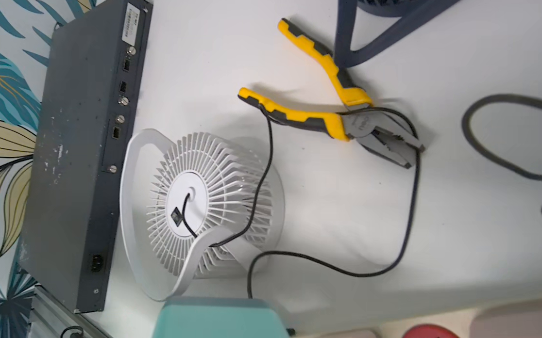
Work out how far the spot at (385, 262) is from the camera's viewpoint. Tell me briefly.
About 9.7 in from the camera.
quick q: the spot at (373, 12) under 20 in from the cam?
yes
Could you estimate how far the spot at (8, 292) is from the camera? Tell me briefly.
Looks like 22.1 in.
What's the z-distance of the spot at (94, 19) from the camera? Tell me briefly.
20.3 in, roughly.
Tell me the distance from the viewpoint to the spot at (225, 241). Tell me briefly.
Close to 9.1 in.
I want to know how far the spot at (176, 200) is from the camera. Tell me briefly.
The camera is 11.6 in from the spot at (176, 200).
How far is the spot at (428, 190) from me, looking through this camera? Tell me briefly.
I'd estimate 9.6 in.
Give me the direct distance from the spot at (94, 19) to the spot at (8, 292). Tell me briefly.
About 20.3 in apart.
